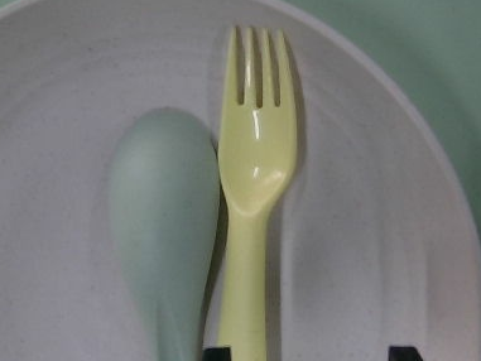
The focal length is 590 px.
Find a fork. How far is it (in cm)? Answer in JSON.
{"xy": [258, 118], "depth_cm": 18.2}
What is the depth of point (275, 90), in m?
0.180
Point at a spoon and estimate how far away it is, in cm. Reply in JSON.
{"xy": [163, 176], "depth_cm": 18.7}
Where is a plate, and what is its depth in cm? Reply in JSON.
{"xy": [3, 345], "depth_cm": 20.0}
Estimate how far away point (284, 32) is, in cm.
17.1
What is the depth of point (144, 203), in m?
0.188
